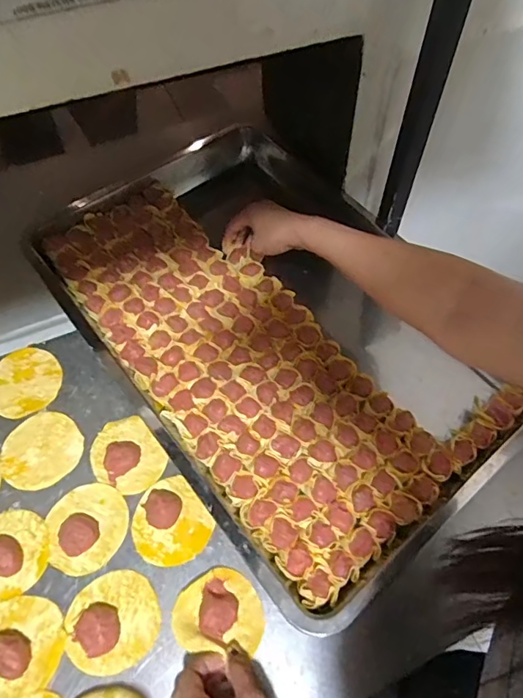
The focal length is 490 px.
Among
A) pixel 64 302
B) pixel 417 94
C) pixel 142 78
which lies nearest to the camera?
pixel 142 78

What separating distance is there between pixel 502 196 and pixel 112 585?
0.879 metres

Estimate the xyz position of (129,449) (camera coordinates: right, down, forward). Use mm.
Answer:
(-138, 106, 539)

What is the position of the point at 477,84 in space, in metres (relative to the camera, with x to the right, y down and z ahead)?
(0.295, -0.359, 0.642)

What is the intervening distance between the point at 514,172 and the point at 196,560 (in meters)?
0.806

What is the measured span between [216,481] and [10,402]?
0.263 meters

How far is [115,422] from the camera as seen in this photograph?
0.567 m

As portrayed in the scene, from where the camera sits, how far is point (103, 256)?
25.35 inches

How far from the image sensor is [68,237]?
0.656m

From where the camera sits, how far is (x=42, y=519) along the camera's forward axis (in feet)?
1.707

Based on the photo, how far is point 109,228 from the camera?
0.669 m

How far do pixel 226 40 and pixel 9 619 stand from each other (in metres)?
0.566

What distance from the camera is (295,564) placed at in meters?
0.465

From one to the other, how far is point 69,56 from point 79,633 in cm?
49.5

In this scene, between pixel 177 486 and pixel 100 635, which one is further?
pixel 177 486

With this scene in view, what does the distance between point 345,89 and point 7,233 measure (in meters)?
0.589

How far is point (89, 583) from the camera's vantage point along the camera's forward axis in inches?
19.13

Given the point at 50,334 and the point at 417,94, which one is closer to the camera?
the point at 417,94

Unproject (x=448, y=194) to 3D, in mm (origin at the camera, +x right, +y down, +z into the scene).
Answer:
(347, -284, 880)

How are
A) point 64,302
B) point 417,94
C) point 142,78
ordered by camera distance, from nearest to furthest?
point 142,78, point 417,94, point 64,302

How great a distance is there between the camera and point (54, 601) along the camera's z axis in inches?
19.00

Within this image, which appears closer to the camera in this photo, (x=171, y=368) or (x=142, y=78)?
(x=142, y=78)

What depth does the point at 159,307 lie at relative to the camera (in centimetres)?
60.3
